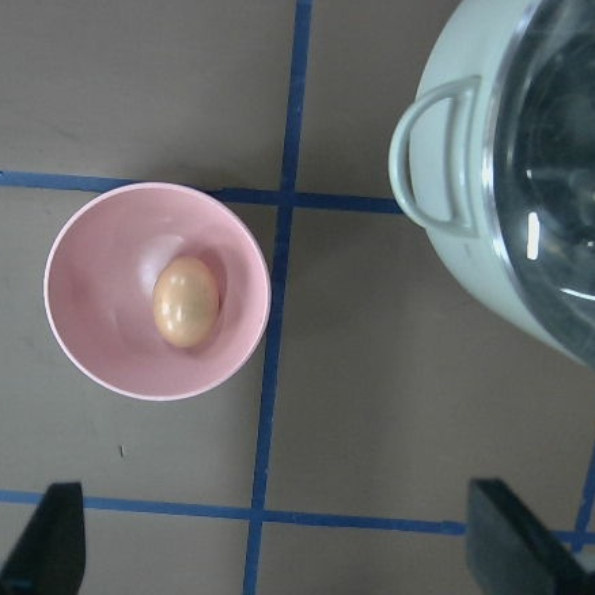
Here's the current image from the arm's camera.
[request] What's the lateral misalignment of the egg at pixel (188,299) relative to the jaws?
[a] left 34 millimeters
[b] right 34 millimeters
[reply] a
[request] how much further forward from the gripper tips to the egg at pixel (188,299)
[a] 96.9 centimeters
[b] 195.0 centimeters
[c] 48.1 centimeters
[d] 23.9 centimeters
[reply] d
